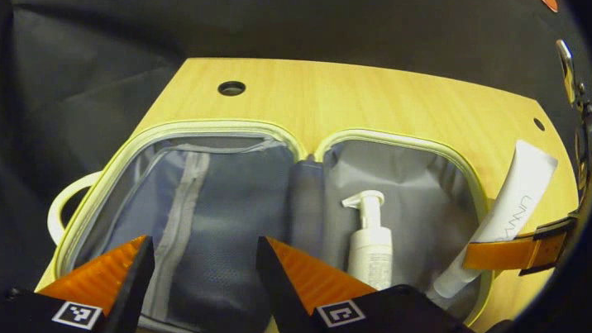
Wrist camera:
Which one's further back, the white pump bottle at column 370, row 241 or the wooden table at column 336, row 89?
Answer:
The wooden table.
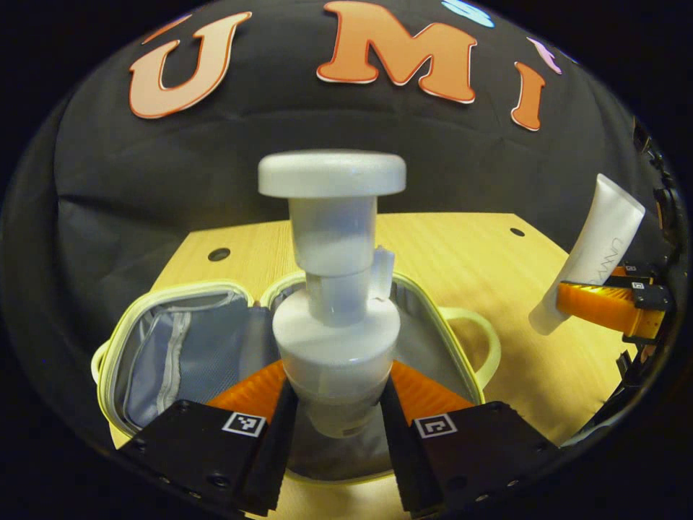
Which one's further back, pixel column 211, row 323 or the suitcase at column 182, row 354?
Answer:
Pixel column 211, row 323.
